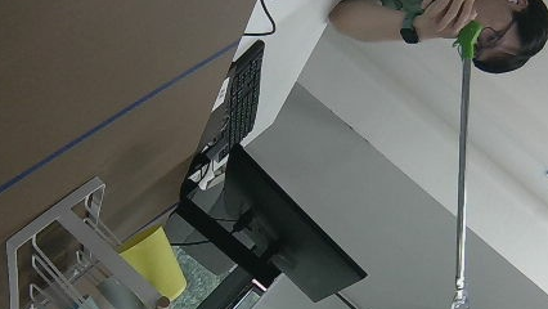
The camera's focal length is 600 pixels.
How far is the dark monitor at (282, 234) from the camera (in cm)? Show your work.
Physical size ≈ 31.3 cm
Opposite edges: (225, 176), (337, 290)
Size in the image = √((337 - 225)² + (290 - 176)²) = 160 px
Depth = focal length × physical size / size in the image = 600 × 31.3 / 160 = 117.4 cm
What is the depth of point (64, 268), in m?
0.85
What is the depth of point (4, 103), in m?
0.46
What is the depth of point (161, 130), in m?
0.78
